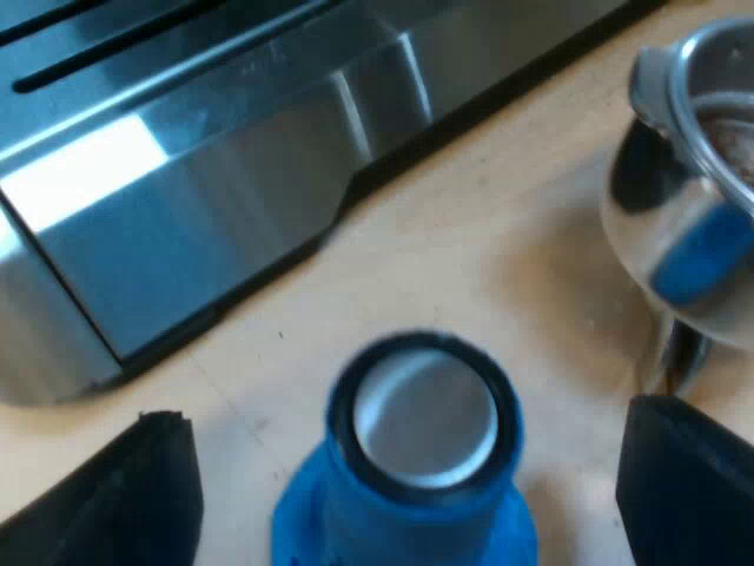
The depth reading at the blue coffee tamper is nine centimetres.
